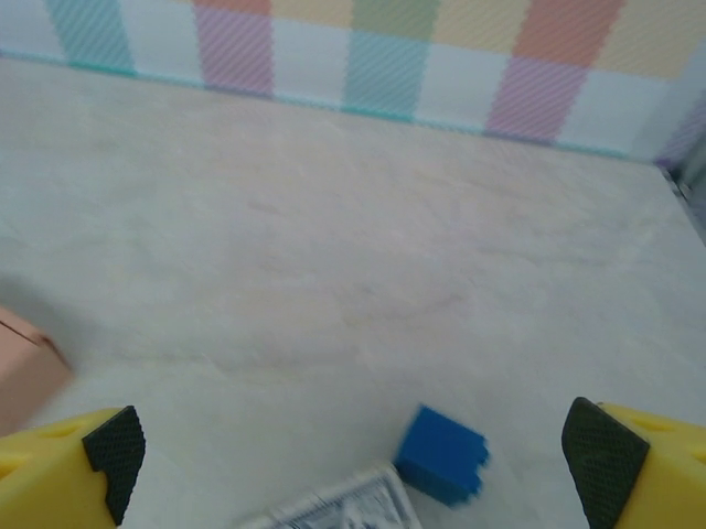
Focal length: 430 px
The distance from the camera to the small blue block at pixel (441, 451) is 8.6 inches.
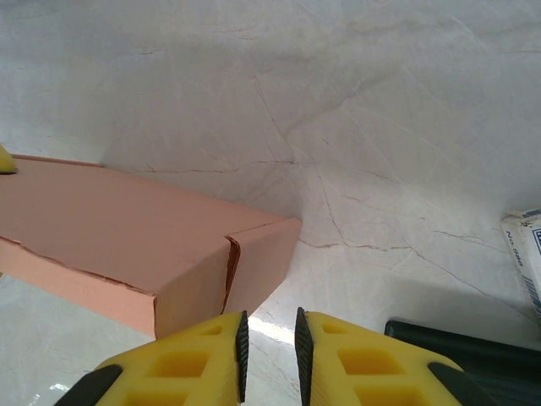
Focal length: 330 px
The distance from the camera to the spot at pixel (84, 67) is 9.5 inches.
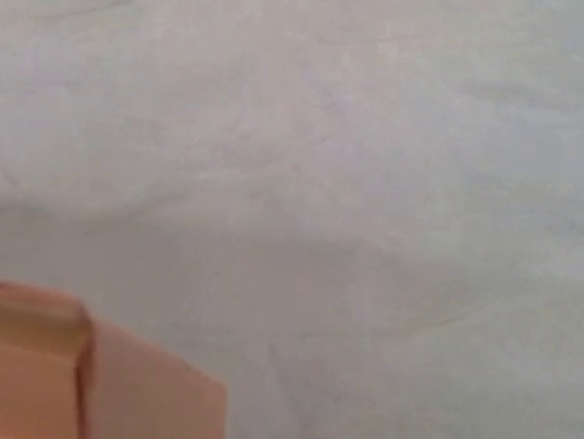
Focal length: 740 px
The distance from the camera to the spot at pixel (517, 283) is 9.7 inches.
